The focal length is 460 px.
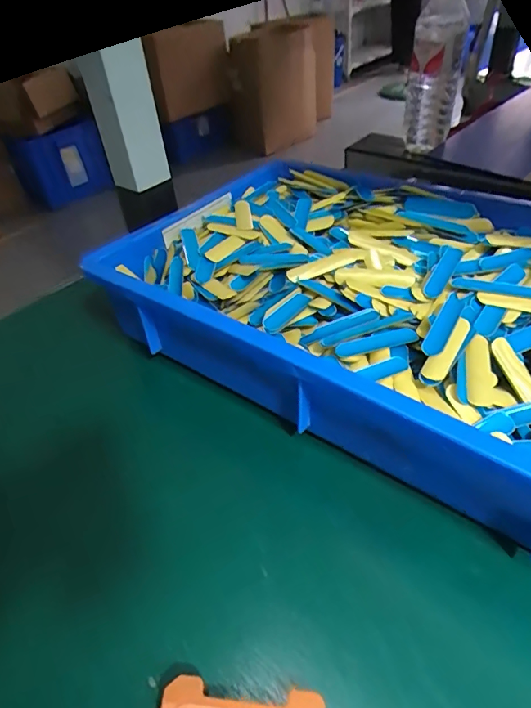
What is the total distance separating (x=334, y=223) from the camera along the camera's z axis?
16.81 inches

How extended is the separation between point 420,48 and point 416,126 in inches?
3.88

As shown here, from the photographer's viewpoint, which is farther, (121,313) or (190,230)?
(190,230)

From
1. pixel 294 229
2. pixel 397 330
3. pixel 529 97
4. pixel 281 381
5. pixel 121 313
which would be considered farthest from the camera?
pixel 529 97

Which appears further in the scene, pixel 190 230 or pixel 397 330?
pixel 190 230

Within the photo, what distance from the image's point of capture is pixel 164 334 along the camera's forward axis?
36.7 cm

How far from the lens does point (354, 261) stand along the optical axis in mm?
389

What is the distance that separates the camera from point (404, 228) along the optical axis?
1.352ft

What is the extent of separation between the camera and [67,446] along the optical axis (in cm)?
49.2

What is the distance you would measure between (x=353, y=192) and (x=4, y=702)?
0.463 m

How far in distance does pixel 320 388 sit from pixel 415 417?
0.061m

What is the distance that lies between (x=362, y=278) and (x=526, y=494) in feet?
0.663

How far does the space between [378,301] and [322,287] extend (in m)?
0.048

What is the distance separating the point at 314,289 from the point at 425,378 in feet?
0.406

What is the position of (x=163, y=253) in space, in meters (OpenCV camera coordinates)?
(-0.085, -0.083, 0.379)

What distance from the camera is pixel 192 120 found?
7.950ft

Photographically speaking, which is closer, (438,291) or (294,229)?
(438,291)

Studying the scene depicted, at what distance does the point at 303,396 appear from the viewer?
293 millimetres

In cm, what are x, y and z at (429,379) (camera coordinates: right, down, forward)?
(10.7, 1.7, 30.0)

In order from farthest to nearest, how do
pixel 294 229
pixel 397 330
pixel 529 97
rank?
pixel 529 97, pixel 294 229, pixel 397 330

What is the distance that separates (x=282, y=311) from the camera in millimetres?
343

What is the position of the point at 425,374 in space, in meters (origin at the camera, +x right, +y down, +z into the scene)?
(0.105, 0.014, 0.301)

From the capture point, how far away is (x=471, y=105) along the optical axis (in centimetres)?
103.2
